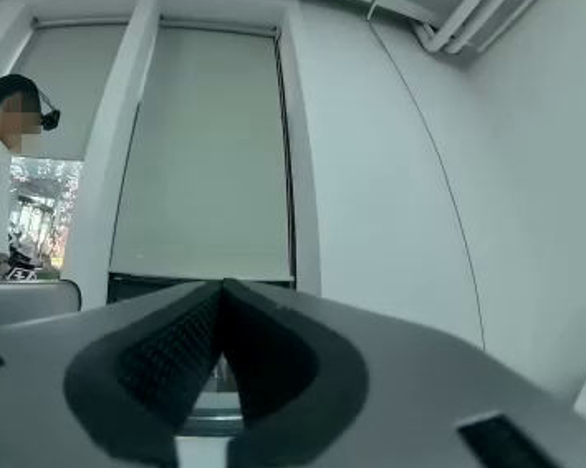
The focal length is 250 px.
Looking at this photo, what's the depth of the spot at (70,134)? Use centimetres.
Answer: That's 74.7 cm.
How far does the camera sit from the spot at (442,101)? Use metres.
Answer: Approximately 1.332 m.
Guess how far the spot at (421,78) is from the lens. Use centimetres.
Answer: Around 131.3 cm.
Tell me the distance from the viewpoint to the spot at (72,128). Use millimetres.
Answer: Somewhere near 750 mm.
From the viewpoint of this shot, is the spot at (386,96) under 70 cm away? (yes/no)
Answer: no
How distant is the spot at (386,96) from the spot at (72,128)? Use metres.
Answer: ~1.546 m
